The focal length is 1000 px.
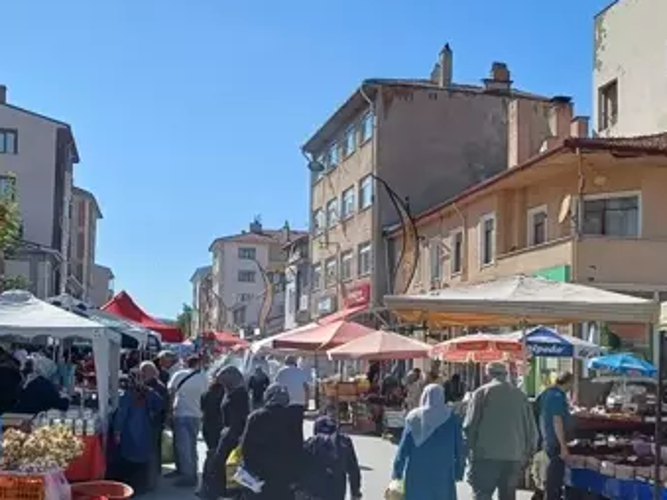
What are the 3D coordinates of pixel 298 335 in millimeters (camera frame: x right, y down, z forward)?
(-708, 1745, 20462)

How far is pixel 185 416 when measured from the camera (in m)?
14.0

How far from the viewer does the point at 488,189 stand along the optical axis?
28724 millimetres

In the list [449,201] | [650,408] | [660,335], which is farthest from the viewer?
[449,201]

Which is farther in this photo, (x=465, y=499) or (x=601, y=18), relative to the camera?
(x=601, y=18)

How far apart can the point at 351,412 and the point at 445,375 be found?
6.50m

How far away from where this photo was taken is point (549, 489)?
11710 millimetres

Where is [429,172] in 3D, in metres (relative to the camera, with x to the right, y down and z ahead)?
(3.73, -2.99, 38.56)

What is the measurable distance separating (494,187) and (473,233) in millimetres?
2861

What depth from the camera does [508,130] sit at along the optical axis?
3564 cm

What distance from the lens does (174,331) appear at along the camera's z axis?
27333mm

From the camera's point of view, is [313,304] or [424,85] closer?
[424,85]

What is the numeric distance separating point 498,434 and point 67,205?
4860 centimetres

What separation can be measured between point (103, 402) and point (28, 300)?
169 cm

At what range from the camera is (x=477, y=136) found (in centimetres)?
3940

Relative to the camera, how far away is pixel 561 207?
25128 millimetres

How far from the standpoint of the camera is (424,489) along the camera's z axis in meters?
9.02

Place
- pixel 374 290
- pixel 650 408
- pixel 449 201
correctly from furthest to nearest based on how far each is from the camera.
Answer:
1. pixel 374 290
2. pixel 449 201
3. pixel 650 408

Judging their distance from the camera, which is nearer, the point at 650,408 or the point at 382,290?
the point at 650,408

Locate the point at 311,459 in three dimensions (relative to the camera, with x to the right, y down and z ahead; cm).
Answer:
(-17, 167, 797)

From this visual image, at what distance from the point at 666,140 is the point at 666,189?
1665 millimetres

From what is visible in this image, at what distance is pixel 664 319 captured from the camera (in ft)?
25.9

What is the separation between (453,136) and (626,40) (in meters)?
7.79
